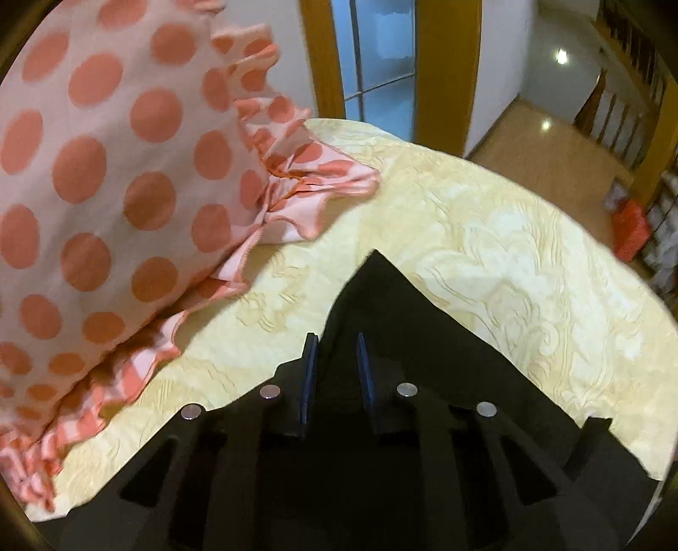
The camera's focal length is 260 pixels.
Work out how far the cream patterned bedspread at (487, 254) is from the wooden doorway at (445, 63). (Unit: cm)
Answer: about 125.0 cm
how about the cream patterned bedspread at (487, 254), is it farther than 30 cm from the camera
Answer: no
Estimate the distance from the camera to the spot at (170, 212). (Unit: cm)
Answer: about 12.0 cm
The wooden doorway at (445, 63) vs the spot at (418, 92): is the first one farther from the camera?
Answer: no
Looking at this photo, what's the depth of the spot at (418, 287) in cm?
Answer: about 13.2 cm
